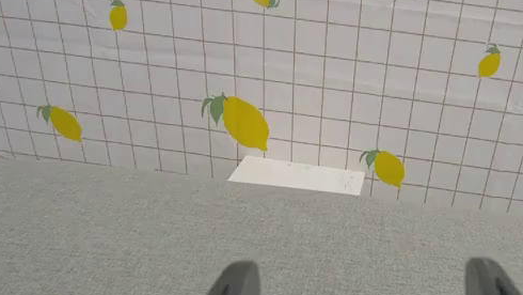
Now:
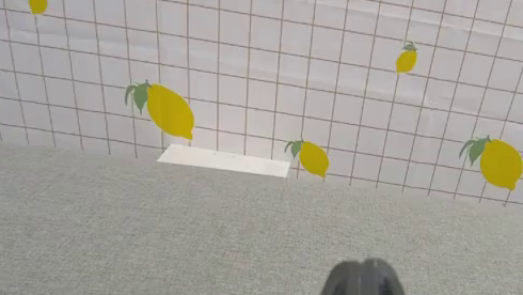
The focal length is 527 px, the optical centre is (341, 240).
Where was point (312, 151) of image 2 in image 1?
[387, 160]
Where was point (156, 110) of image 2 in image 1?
[231, 122]
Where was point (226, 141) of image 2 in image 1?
[300, 152]
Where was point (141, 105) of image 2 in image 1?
[217, 117]
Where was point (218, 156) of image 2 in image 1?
[292, 168]
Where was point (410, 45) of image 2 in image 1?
[493, 48]
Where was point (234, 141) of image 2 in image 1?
[308, 152]
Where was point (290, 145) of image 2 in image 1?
[365, 155]
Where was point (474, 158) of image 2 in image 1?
out of view
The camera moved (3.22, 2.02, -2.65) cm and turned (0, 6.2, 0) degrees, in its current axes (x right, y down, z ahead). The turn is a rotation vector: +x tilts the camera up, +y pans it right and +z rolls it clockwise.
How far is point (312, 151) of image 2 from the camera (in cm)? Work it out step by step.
Match in image 1: (387, 160)
Lens distortion: small
Without the rotation = (387, 160) rotated by (0, -6.2, 0) degrees = (330, 160)
Disparity in x = 330 - 312 = 18 px
Pixels from centre = 330 - 341 = -11 px
Depth = (focal length * move right - pixels from centre * move ahead) / disparity = (527 * 3.22 - (-11) * (-2.65)) / 18 = (1696.94 - 29.15) / 18 = 1667.79 / 18 = 92.7 cm
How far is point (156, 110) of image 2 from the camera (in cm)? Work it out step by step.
Match in image 1: (231, 122)
Lens distortion: small
Without the rotation = (231, 122) rotated by (0, -6.2, 0) degrees = (170, 119)
Disparity in x = 170 - 156 = 14 px
Pixels from centre = 170 - 341 = -171 px
Depth = (focal length * move right - pixels from centre * move ahead) / disparity = (527 * 3.22 - (-171) * (-2.65)) / 14 = (1696.94 - 453.15) / 14 = 1243.79 / 14 = 88.8 cm
